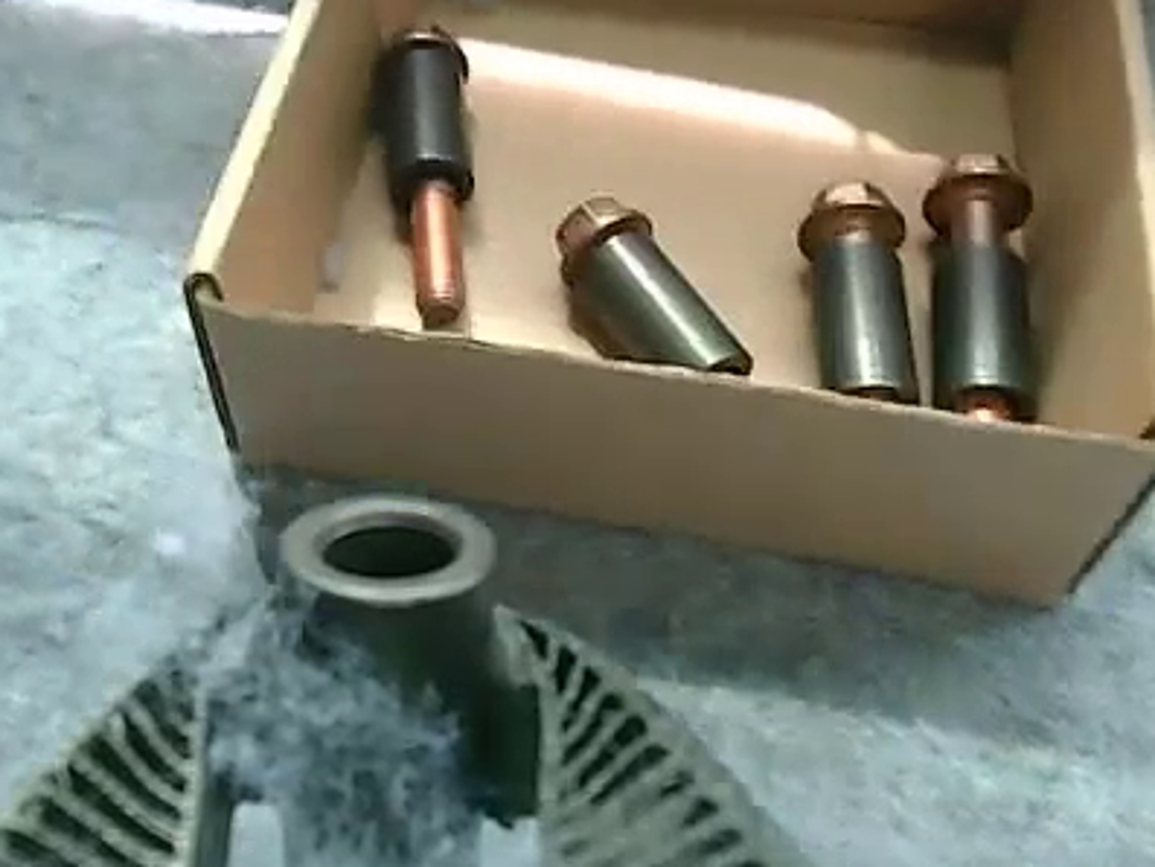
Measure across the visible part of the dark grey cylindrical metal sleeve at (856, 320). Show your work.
Physical size: about 1.8 cm
Opposite edges: (815, 326), (910, 314)
Apparent size = sqrt((910 - 815)^2 + (326 - 314)^2) = 96 px
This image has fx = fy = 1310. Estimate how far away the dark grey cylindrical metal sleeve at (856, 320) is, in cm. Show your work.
Depth = focal length * physical size / apparent size = 1310 * 1.8 / 96 = 24.6 cm
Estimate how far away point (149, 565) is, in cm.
23.3
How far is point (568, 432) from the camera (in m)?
0.214
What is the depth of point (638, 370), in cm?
19.7
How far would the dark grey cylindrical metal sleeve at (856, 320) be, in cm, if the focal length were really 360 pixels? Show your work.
Depth = focal length * physical size / apparent size = 360 * 1.8 / 96 = 6.8 cm
